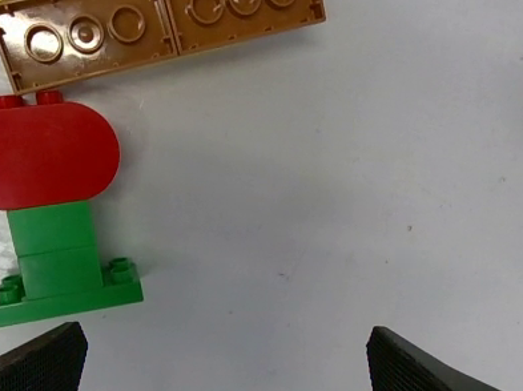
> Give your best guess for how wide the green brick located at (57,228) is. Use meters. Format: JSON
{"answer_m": 0.018}
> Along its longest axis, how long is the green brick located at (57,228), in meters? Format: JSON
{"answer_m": 0.032}
